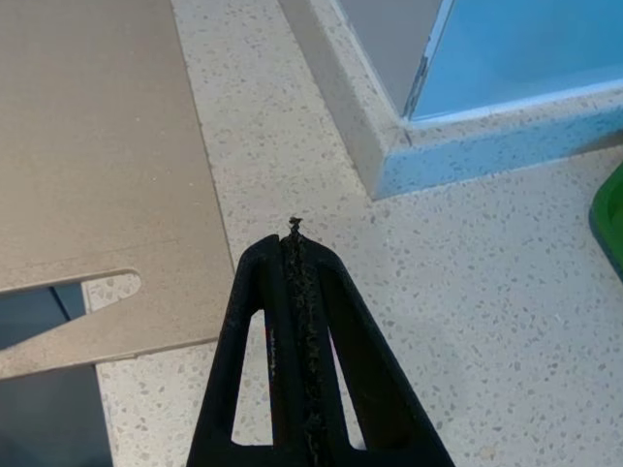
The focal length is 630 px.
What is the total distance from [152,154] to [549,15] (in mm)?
218

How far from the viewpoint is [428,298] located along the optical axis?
1.125ft

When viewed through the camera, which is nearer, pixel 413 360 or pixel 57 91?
pixel 413 360

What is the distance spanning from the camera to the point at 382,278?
346mm

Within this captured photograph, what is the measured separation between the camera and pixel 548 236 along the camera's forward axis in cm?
37.2

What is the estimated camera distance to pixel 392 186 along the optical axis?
366 millimetres

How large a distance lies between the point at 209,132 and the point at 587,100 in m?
0.22

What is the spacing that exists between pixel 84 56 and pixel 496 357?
0.31 metres

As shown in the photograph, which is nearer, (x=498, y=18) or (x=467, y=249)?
(x=498, y=18)

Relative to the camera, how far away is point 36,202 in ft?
1.12

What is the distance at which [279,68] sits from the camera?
16.52 inches

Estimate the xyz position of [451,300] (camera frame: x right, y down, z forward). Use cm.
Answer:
(7.3, 3.6, 34.4)

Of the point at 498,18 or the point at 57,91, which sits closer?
the point at 498,18

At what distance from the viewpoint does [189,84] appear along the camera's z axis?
0.40m

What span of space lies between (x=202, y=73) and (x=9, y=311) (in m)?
0.20

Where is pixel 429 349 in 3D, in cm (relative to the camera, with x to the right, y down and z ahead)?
(5.9, 6.0, 32.7)

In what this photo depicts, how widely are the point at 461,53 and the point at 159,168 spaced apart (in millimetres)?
174

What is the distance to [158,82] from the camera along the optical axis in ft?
1.31

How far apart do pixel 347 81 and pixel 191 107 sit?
3.91 inches

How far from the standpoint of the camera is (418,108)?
339 mm

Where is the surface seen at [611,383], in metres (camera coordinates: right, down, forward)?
(0.149, 0.076, 0.330)
